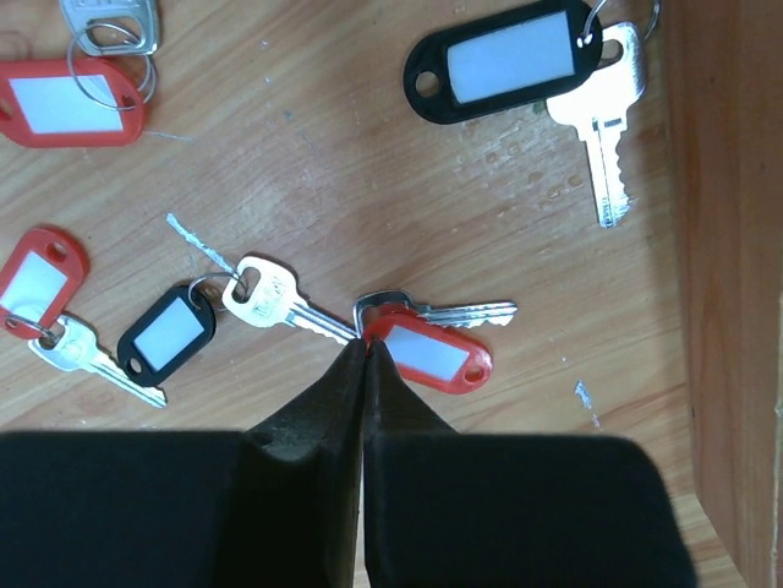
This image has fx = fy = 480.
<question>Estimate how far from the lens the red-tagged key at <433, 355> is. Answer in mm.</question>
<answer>162 mm or so.</answer>
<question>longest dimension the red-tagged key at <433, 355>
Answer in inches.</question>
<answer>Best guess, 2 in.</answer>
